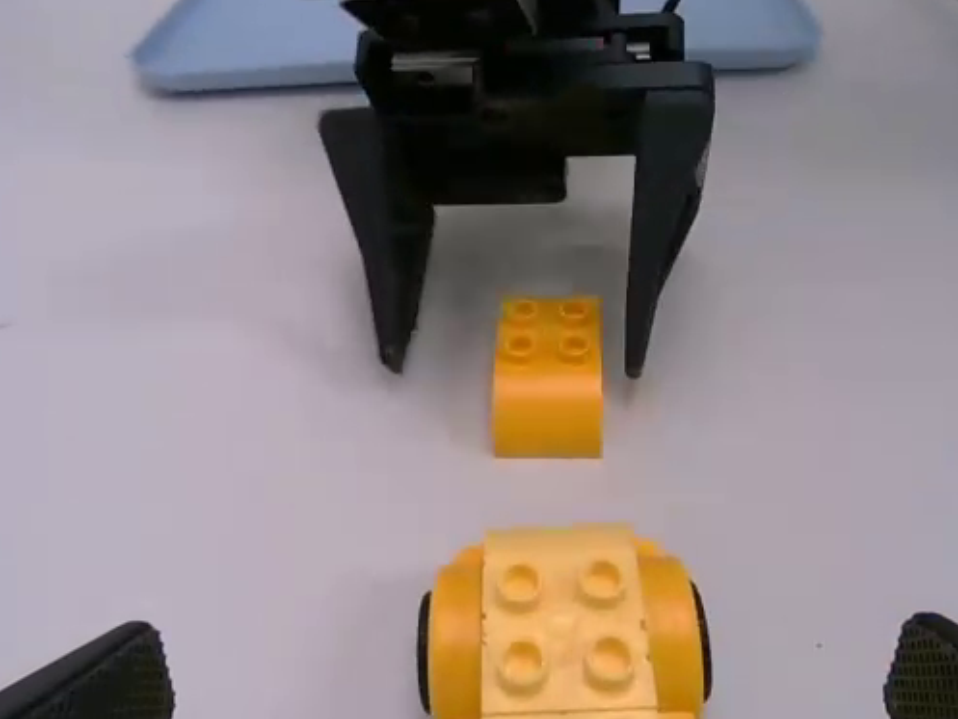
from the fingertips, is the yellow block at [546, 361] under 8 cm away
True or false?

False.

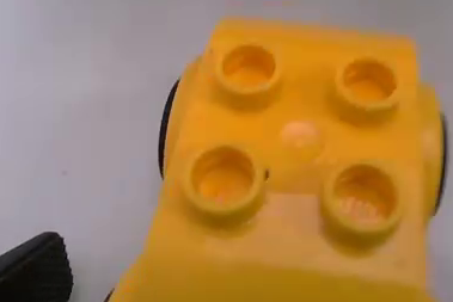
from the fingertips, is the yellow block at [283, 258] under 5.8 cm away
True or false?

True.

